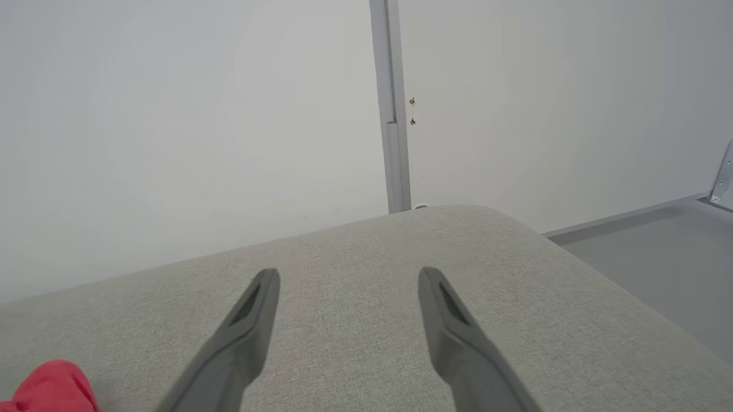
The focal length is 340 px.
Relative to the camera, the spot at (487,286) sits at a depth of 35 cm.
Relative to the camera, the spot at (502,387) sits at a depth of 7 cm.
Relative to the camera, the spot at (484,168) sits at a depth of 84 cm.
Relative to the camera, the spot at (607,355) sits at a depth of 26 cm.
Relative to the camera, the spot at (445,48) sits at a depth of 71 cm.
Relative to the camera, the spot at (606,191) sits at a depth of 101 cm.
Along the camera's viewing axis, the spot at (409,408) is 23 cm out.
